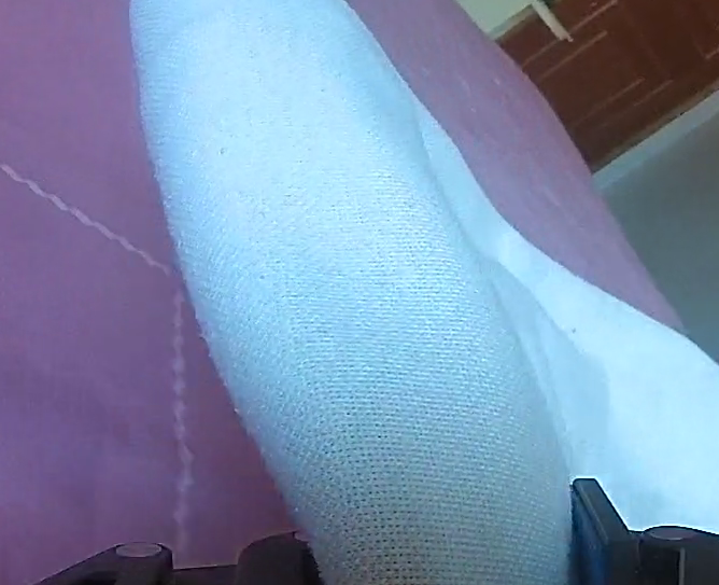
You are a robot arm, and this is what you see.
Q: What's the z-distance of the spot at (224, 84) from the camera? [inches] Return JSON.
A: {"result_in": 5.1}
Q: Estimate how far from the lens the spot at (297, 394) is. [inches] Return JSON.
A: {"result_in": 4.5}
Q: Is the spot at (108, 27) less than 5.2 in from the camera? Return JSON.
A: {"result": false}
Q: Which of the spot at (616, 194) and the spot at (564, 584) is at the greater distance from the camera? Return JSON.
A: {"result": "spot at (616, 194)"}
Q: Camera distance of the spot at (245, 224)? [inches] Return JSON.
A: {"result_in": 4.7}
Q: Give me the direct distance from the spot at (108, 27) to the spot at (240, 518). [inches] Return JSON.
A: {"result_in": 8.2}
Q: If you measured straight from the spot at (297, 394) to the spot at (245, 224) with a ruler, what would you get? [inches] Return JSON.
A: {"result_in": 1.0}
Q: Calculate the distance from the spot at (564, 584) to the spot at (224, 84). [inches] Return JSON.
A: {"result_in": 3.8}
